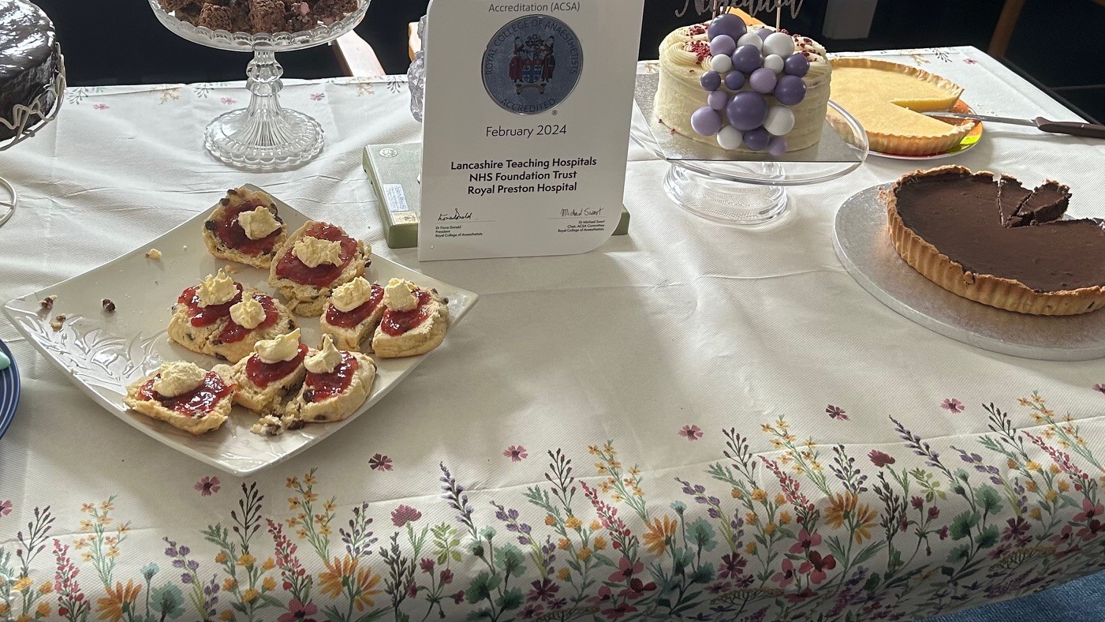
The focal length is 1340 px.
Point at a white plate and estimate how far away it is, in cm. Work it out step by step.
Position in the image: (148, 342)
Edge pixels: (8, 316), (440, 352)
Size in the image = √((440 − 8)² + (352 − 316)²) = 433 px
True size ≈ 34.1 cm
Depth = focal length × true size / size in the image = 1340 × 34.1 / 433 = 105.5 cm
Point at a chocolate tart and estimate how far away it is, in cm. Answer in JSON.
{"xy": [1006, 242], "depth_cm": 117.3}
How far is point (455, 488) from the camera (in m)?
0.954
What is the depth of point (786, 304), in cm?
115.0
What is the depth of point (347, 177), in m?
1.318
